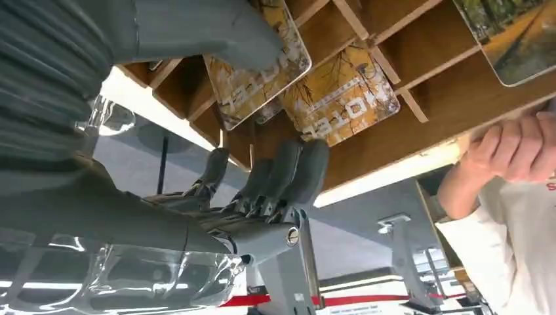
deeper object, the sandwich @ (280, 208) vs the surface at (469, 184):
not in the image
range to the surface at (488, 285):
68 centimetres
Euclidean distance the surface at (279, 268) to the surface at (183, 147):
85 centimetres
pixel of the rack:
(397, 84)
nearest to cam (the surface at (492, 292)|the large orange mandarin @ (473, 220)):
large orange mandarin not found
